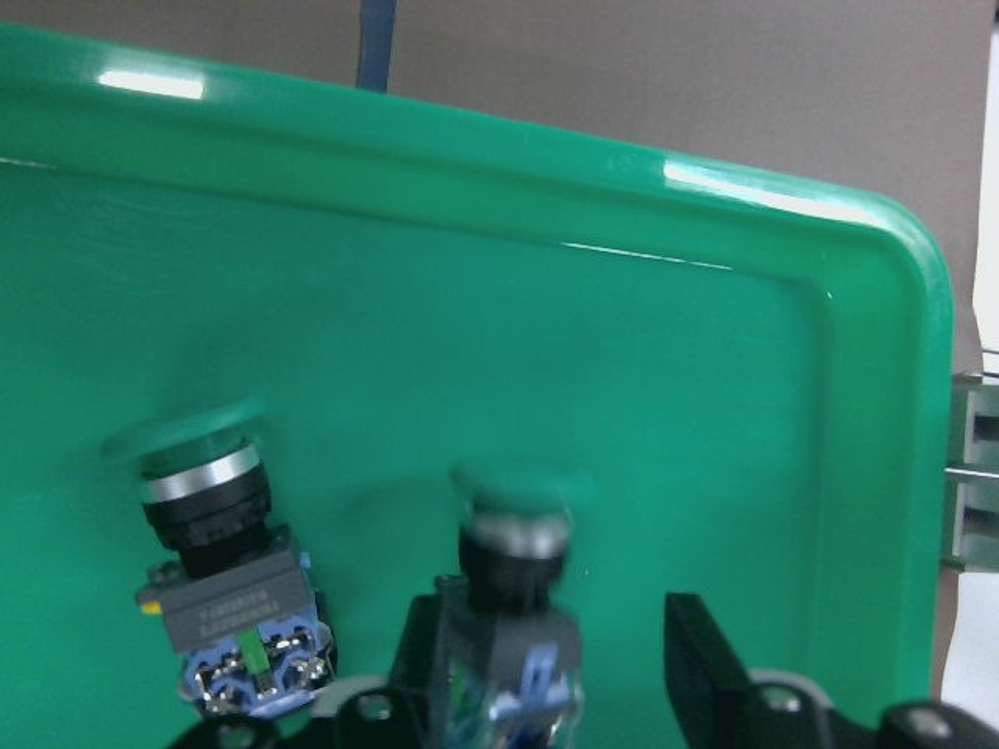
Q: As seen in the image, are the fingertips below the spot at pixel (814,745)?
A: No.
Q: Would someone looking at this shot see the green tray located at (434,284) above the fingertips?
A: Yes.
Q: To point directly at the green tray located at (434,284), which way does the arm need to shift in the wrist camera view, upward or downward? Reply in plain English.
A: To line up on the green tray, the camera view shows the gripper should go up.
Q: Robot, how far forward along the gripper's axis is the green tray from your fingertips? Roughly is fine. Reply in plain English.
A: Only counting the approach direction, the green tray is forward of the fingertip plane by 67 mm.
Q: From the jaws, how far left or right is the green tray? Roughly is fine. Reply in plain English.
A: With respect to the gripper tips, the lateral displacement of the green tray is 33 mm to the left.
